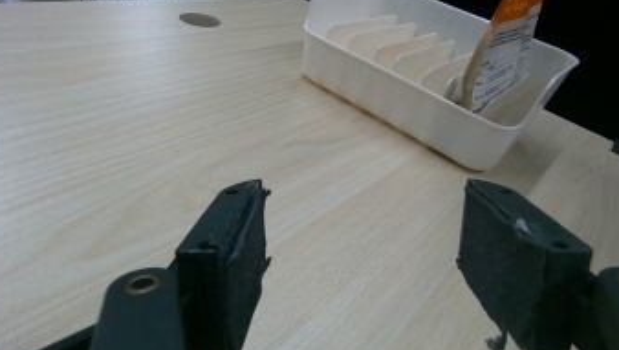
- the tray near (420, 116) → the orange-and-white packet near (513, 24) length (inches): 4.0
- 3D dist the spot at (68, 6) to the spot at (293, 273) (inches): 16.7
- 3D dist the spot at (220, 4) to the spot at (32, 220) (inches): 17.8
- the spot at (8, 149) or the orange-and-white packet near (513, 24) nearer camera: spot at (8, 149)
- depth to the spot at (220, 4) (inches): 22.7
